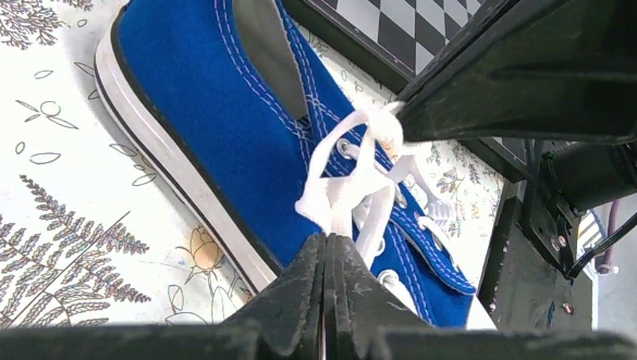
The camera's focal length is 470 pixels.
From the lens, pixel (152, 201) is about 190 mm away.
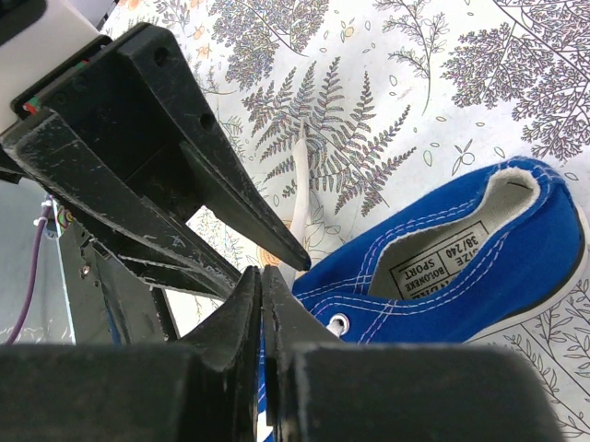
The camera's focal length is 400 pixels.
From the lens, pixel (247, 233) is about 201 mm away.
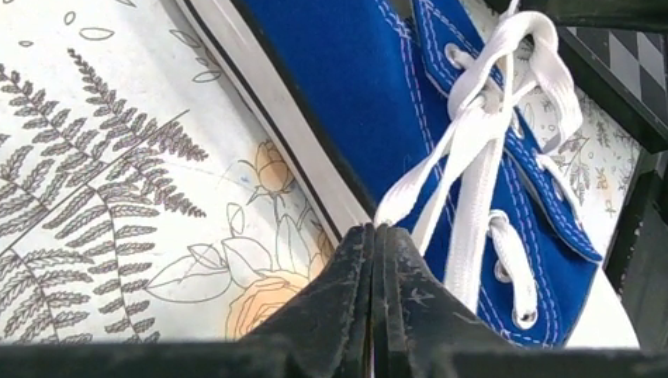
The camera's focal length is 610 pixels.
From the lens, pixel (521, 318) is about 194 mm away.
